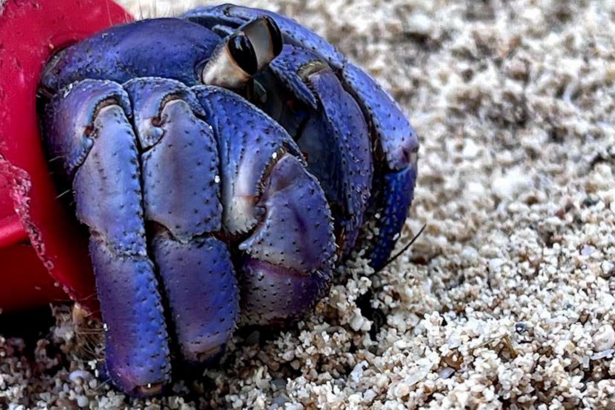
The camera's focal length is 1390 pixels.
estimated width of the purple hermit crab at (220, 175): 3.5 cm
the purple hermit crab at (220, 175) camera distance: 14.1 cm
